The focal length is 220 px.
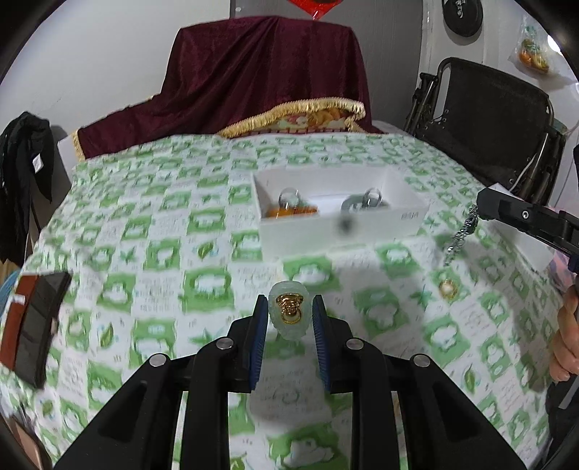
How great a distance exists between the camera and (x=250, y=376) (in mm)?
67

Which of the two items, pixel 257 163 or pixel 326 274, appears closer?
pixel 326 274

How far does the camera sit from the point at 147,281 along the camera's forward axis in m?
0.176

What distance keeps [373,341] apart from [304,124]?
1.659ft

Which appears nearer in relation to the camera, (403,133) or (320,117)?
(320,117)

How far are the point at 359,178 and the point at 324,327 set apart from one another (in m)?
0.236

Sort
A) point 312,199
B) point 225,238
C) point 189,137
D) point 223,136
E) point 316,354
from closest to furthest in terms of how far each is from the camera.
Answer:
point 316,354 → point 225,238 → point 312,199 → point 189,137 → point 223,136

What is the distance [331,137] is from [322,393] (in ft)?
1.614

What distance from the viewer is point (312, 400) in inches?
4.70

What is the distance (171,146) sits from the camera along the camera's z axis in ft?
1.299

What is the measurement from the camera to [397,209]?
0.662 ft

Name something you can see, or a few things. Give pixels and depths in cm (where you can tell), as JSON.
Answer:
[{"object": "maroon velvet cloth", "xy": [267, 72], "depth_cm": 36.8}, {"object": "gold-fringed cushion", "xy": [308, 117], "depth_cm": 47.9}, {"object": "pale jade-like pendant", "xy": [289, 327], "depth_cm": 12.2}, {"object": "white open box", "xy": [337, 231], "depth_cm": 20.3}, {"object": "dangling silver chain", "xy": [459, 235]}, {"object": "green-patterned tablecloth", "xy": [163, 253], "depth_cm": 20.2}]

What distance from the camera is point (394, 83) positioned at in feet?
2.215

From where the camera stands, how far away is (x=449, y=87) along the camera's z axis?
1.729 ft

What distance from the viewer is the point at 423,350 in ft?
0.465

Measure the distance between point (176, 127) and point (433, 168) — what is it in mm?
566

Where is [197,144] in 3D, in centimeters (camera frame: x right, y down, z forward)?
(-20.2, -22.1, 41.7)

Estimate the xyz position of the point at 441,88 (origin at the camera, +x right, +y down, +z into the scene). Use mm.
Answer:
(611, -639, 570)
